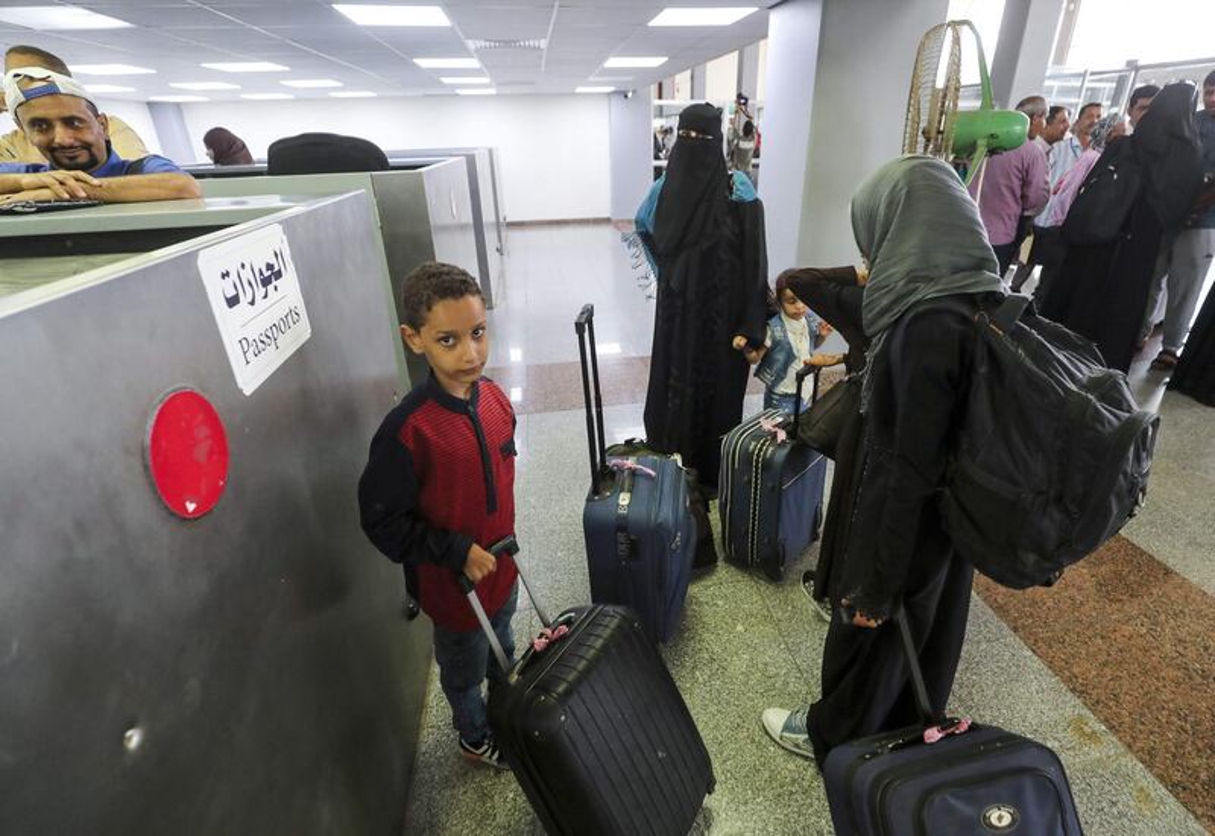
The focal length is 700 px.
- is the camera less than 3 ft away from the boy at (450, 490)
Return a boolean.
- false
- how far past the point at (81, 572) is the black backpack at (1041, 447), depth-wise
Measure in feet.
- 1.3 ft
- Depth reading at the blue rolling suitcase at (635, 519)? Measure in feet.
- 6.5 ft
- the camera and the point at (638, 716) more than 3 ft apart? Return a boolean.
- true
- Depth to the point at (1192, 693), please. Measure in feet.
- 6.6 ft
- What's the distance to the point at (708, 291) from the camera position? Measure in feet.
- 8.6 ft
- Report the point-to-point distance between the boy at (450, 490) and the black backpack at (1041, 447). Measure in feet.
- 3.7 ft
